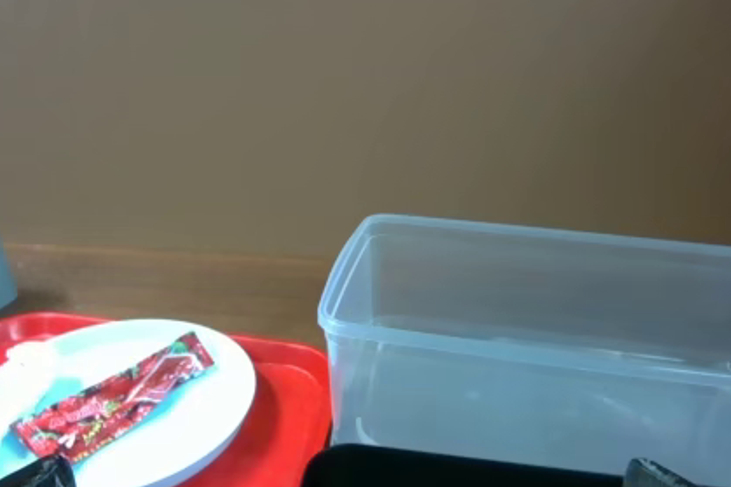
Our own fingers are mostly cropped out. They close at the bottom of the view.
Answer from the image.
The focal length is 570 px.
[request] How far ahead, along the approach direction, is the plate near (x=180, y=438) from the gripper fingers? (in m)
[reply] The forward distance from the fingertips along the tool axis to the plate near (x=180, y=438) is 0.212 meters.
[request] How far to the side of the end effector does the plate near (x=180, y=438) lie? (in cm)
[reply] To line the gripper up with the plate near (x=180, y=438), it needs to move 10.8 centimeters to the left.
